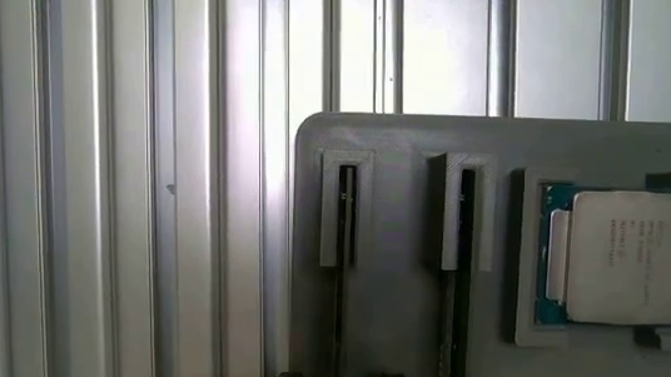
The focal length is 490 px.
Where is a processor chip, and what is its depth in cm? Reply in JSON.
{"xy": [617, 254], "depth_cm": 15.4}
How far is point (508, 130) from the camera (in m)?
0.166
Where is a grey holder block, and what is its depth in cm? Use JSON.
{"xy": [406, 257], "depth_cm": 16.9}
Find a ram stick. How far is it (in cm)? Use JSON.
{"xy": [339, 304], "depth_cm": 16.8}
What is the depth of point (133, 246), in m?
0.178
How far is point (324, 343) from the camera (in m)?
0.172
